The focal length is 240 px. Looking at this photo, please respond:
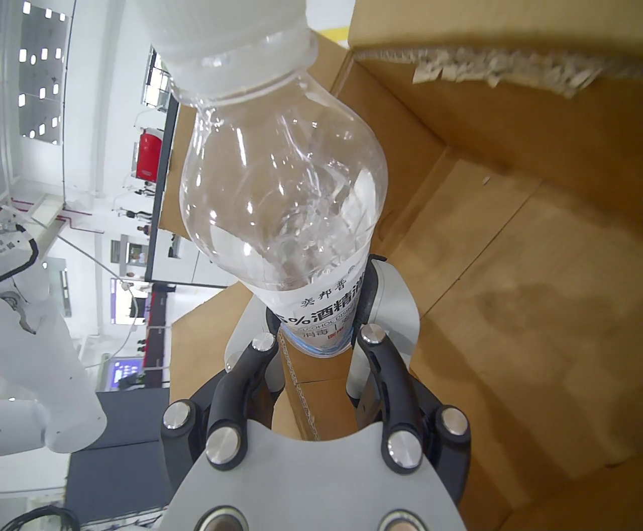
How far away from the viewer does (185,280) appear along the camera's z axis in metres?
0.825

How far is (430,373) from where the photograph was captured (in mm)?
256

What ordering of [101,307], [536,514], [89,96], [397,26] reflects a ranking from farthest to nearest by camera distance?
1. [101,307]
2. [89,96]
3. [536,514]
4. [397,26]

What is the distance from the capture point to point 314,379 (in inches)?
7.90

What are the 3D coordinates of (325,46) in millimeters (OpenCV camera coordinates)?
(9, -180, 179)

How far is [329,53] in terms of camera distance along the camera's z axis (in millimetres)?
182

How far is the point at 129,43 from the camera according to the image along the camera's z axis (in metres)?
3.750

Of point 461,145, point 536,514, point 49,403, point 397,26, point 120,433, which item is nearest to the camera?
point 397,26

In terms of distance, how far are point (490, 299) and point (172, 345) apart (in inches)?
12.94

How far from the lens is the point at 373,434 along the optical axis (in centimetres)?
6.2

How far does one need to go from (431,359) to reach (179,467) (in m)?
0.257

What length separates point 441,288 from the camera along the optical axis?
25.8 centimetres

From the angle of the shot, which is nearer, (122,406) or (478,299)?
(478,299)

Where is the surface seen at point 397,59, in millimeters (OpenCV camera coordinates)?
(53, -137, 144)

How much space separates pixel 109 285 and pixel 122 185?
2.130m

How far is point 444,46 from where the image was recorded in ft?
0.363

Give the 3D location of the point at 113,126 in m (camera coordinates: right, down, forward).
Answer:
(-3.806, -2.778, 4.284)

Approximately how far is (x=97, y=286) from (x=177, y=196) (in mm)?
6564

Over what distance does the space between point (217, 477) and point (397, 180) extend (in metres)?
0.297

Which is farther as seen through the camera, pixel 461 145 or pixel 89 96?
pixel 89 96

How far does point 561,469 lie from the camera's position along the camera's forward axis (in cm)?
16.1

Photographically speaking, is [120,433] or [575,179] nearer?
[575,179]

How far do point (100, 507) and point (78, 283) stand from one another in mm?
4792
